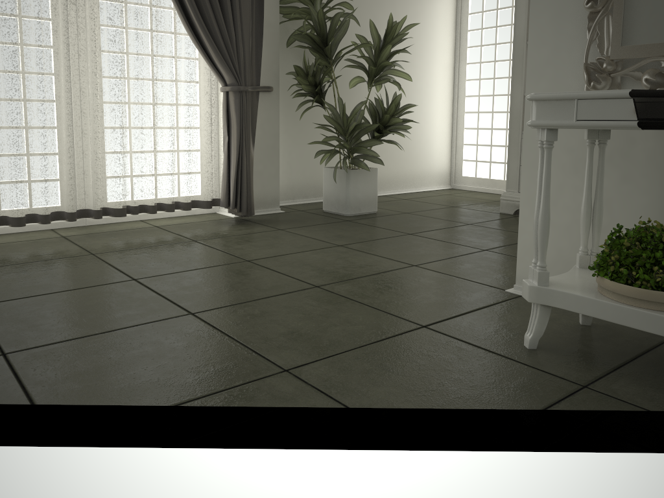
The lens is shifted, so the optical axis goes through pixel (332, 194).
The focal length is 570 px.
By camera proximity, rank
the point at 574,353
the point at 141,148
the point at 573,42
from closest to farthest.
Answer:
the point at 574,353 → the point at 573,42 → the point at 141,148

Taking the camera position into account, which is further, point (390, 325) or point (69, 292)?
point (69, 292)

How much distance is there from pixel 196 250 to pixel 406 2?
3.60 metres

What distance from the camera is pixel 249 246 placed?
3287 millimetres

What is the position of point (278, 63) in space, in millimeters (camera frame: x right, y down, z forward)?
(-411, -1010, 4394)

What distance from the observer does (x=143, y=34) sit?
12.1 ft

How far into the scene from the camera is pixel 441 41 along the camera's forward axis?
19.6 ft

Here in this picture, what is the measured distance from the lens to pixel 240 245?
330cm

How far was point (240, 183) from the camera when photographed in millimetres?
3917

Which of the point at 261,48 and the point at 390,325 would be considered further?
the point at 261,48

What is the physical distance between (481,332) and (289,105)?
326 centimetres

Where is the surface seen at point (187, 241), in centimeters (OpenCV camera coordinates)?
(-86, 28, 339)

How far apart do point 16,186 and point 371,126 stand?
7.64 feet

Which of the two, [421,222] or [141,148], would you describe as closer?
[141,148]

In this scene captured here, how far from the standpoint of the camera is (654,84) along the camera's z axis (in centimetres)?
194

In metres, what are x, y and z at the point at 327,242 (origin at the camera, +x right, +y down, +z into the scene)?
(-0.03, 0.28, 3.40)

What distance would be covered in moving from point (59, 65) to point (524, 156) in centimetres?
270

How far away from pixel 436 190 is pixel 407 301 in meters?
3.87

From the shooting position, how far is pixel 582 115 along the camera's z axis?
5.31 ft

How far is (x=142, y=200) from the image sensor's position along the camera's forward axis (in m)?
3.80

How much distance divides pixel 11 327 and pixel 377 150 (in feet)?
13.1

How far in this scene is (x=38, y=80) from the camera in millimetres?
3278

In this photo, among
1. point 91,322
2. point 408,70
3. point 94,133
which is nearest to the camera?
point 91,322
